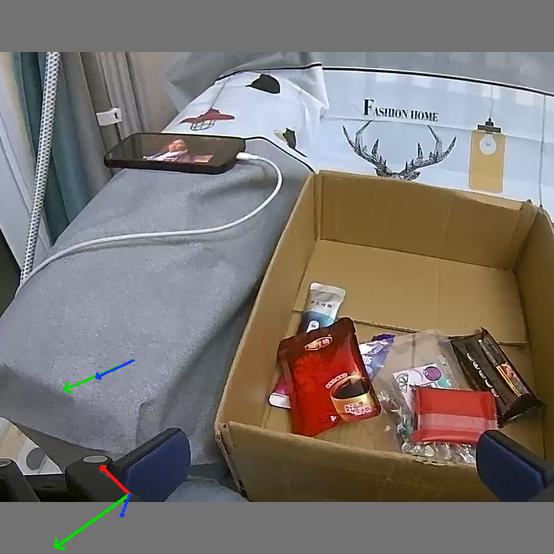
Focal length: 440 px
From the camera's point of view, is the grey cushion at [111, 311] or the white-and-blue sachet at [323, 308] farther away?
I think the white-and-blue sachet.
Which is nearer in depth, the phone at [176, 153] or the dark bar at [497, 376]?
The dark bar is in front.
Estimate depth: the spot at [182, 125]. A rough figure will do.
I'd say 57 cm.
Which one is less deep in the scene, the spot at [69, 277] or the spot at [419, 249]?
The spot at [69, 277], it seems.
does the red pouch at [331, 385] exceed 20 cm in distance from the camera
yes
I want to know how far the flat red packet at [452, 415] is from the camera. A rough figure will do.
I'd say 35 cm.
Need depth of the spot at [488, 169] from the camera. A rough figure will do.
Around 68 cm.
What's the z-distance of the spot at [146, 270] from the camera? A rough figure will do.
36 cm, roughly.
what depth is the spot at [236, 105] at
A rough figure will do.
60 cm.
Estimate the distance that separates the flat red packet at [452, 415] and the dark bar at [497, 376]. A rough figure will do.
roughly 8 cm
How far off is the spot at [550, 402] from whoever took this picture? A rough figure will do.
About 34 cm from the camera.
